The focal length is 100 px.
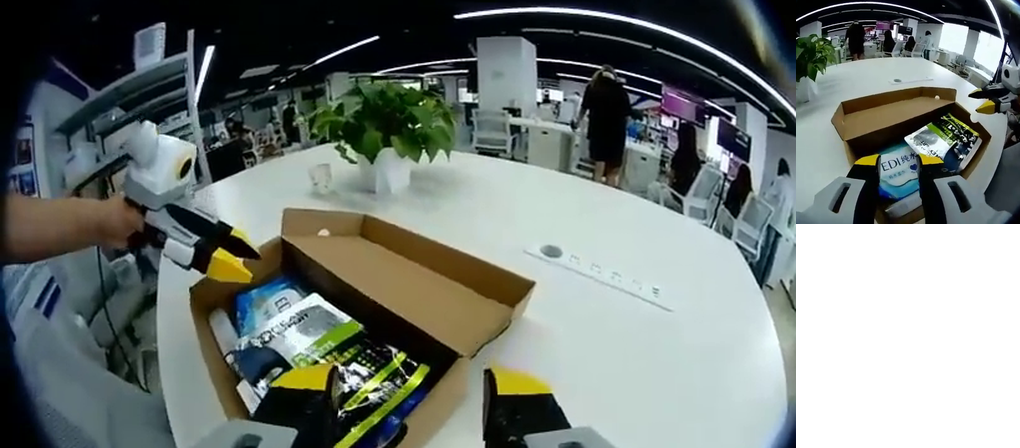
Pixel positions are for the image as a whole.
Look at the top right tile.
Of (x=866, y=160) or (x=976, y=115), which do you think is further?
(x=976, y=115)

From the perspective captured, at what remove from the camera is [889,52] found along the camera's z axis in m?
2.193

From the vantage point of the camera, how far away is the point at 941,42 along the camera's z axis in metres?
4.389

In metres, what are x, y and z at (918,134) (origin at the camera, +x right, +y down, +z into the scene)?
(0.023, 0.047, 0.207)

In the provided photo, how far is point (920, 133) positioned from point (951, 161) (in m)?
0.090

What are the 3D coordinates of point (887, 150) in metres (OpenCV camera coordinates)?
(-0.042, 0.080, 0.194)

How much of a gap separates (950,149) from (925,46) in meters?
3.508

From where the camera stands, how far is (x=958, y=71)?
388.9 centimetres

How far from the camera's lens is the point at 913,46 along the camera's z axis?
2.582m

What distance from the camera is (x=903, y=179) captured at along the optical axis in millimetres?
156

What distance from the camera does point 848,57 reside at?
2163mm

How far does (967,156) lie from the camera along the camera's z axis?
170 millimetres

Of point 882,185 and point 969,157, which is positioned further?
point 969,157

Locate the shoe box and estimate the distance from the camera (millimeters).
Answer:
(905, 134), 211 millimeters

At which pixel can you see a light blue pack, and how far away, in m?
[898, 171], 0.166 m

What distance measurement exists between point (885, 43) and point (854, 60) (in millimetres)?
968

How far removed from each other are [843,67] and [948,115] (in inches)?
31.95

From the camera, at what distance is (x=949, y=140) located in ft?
0.646

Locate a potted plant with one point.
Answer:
(800, 60)
